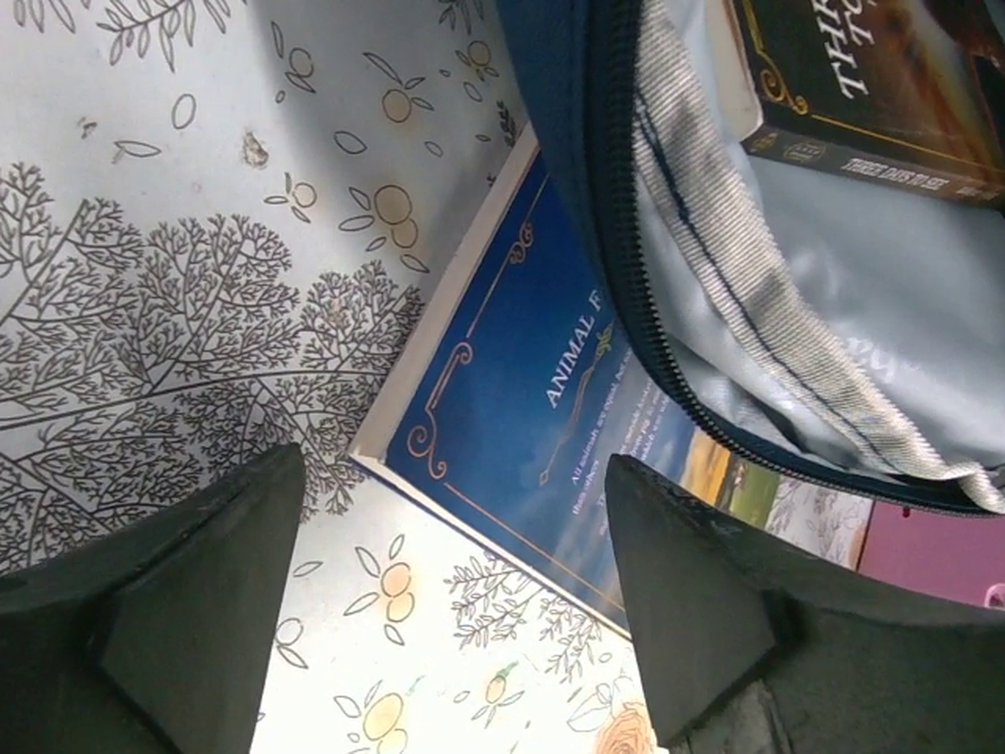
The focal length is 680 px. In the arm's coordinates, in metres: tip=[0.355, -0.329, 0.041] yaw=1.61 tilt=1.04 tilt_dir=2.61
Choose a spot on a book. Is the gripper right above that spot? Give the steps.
Book: at (872, 87)
Spot straight below the gripper: (398, 459)
Offset right in the image ≈ 0.107 m
Offset up in the image ≈ 0.097 m
Image right, in the arm's axes = (cos(yaw), sin(yaw)) = (cos(1.61), sin(1.61)) = (-0.039, 0.999)
Image up, in the arm's axes = (-sin(yaw), cos(yaw)) = (-0.999, -0.039)
Move = offset right × image right + offset up × image up = 0.107 × (-0.039, 0.999) + 0.097 × (-0.999, -0.039) = (-0.101, 0.103) m
New position = tip + move = (0.355, -0.329) + (-0.101, 0.103) = (0.254, -0.226) m
Length of the move = √((-0.101)² + 0.103²) = 0.144 m
Lined up (within 0.02 m)? 0.144 ≥ 0.02, so no
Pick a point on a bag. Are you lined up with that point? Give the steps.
Bag: at (877, 336)
Spot straight below the gripper: (398, 459)
Offset right in the image ≈ 0.061 m
Offset up in the image ≈ 0.030 m
Image right, in the arm's axes = (cos(yaw), sin(yaw)) = (cos(1.61), sin(1.61)) = (-0.039, 0.999)
Image up, in the arm's axes = (-sin(yaw), cos(yaw)) = (-0.999, -0.039)
Move = offset right × image right + offset up × image up = 0.061 × (-0.039, 0.999) + 0.030 × (-0.999, -0.039) = (-0.032, 0.060) m
New position = tip + move = (0.355, -0.329) + (-0.032, 0.060) = (0.323, -0.269) m
Length of the move = √((-0.032)² + 0.060²) = 0.068 m
Lined up (within 0.02 m)? 0.068 ≥ 0.02, so no
